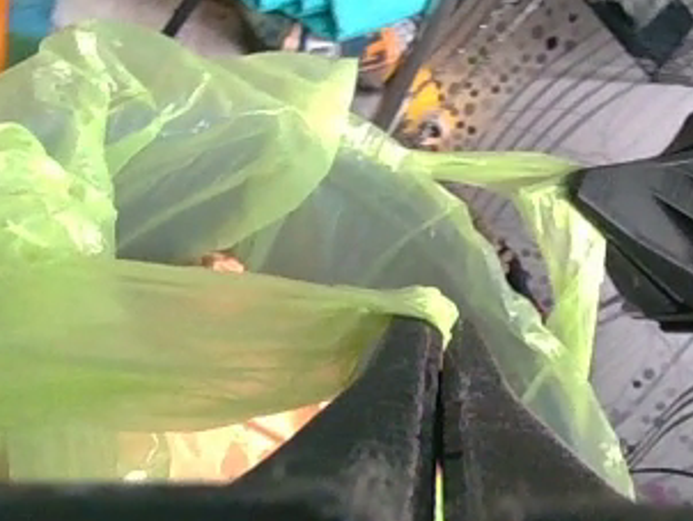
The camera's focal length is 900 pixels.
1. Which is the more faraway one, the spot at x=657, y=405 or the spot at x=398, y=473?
the spot at x=657, y=405
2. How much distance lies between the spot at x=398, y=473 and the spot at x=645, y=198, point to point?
20.6 cm
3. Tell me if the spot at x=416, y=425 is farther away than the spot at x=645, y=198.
no
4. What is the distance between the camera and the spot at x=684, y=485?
91.4 cm
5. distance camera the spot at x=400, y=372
11.2 cm
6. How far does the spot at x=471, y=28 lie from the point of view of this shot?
102.3 cm
